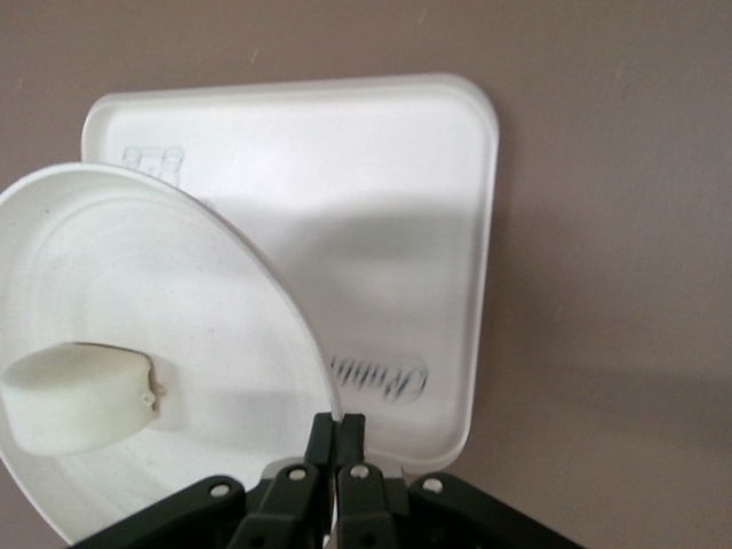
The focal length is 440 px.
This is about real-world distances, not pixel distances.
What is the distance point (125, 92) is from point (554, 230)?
315 mm

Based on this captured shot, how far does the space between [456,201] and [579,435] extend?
14.2 cm

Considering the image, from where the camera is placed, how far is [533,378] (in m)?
0.242

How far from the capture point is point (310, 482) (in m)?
0.113

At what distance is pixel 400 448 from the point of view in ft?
0.897

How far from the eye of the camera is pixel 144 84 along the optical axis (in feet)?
1.042

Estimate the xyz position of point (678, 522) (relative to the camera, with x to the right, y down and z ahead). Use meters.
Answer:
(0.158, 0.125, 0.224)

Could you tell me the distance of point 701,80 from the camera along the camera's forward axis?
0.196 meters

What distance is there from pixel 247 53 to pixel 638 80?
0.224 m

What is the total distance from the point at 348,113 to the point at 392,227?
0.072 meters

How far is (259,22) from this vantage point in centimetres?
27.6

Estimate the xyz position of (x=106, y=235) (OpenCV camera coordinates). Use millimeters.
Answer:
(-112, -18, 188)

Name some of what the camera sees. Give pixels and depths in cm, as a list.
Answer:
- pinched plate (173, 332): 19.8 cm
- bun (74, 398): 18.6 cm
- tray (389, 229): 25.9 cm

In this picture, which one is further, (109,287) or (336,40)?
(336,40)

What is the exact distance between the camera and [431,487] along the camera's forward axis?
4.22 inches

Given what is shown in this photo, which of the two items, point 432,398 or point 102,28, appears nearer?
point 432,398

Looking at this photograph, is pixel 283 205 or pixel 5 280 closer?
pixel 5 280

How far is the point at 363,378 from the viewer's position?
0.278 meters
